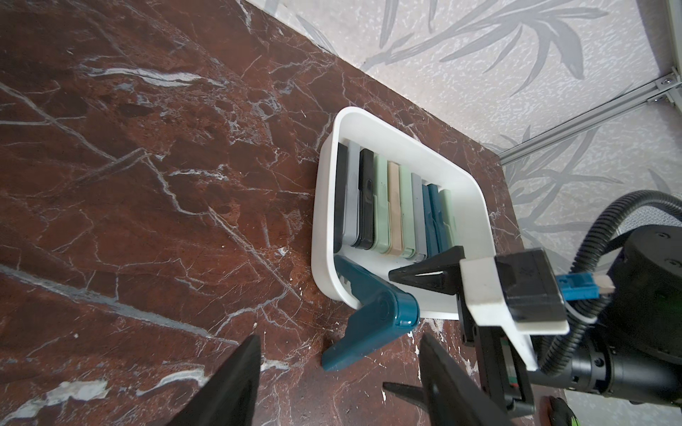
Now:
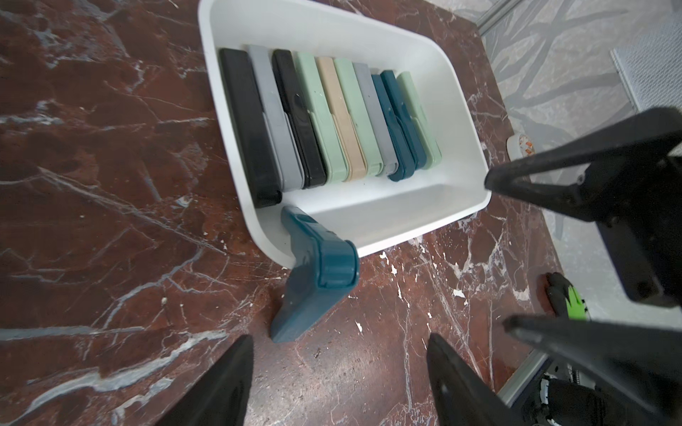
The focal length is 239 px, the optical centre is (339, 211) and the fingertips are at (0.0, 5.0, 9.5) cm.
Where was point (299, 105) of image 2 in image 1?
[369, 188]
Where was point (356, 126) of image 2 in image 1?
[402, 215]
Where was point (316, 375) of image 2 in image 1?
out of view
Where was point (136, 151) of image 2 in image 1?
[263, 207]
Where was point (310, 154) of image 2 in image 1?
[366, 224]
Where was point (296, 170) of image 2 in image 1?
[354, 230]
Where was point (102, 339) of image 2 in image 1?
[212, 344]
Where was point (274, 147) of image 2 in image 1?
[345, 210]
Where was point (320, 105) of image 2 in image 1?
[382, 193]
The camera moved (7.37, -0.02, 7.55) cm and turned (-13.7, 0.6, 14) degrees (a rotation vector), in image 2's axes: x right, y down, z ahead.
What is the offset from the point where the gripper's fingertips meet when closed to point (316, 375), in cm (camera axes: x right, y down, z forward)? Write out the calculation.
Same point in image 1: out of view, so can't triangulate
Estimated depth ≈ 23.9 cm
Right of the camera ≈ -2.3 cm
Down from the camera ≈ 15.4 cm
Offset = (right, down, depth) - fingertips = (-2.3, 15.4, 23.9) - (0.0, 5.0, 9.5) = (-2.3, 10.4, 14.4) cm
Is that point where the fingertips would close? no
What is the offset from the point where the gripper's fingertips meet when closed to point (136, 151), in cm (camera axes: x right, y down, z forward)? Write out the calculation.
Same point in image 1: (263, 207)
Lens distortion: small
Corrected for the turn = (263, 207) rotated by (13.7, -0.6, -14) degrees = (253, 169)
Parallax in x = 253 - 136 = 117 px
Pixels from centre = 253 - 339 = -86 px
Depth = (focal length * move right - pixels from centre * move ahead) / parallax = (239 * 7.37 - (-86) * 7.55) / 117 = (1761.43 - (-649.3)) / 117 = 2410.73 / 117 = 20.6 cm
Right of the camera ≈ -17.6 cm
Down from the camera ≈ -4.9 cm
Offset = (right, down, depth) - fingertips = (-17.6, -4.9, 20.6) - (0.0, 5.0, 9.5) = (-17.6, -9.9, 11.1) cm
Is that point where the fingertips would close? no
